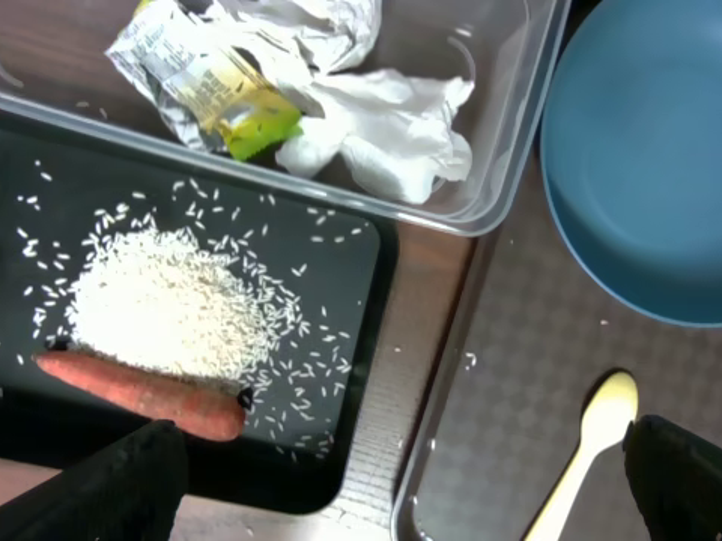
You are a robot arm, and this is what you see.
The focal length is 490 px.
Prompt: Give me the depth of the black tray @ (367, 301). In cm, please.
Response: 31.2 centimetres.

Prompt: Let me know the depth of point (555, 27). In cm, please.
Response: 20.2 centimetres.

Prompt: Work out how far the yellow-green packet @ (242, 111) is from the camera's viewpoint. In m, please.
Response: 0.272 metres.

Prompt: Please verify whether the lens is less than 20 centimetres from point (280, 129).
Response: No.

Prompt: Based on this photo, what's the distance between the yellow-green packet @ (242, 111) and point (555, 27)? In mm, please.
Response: 164 millimetres.

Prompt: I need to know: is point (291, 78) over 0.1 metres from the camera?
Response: Yes.

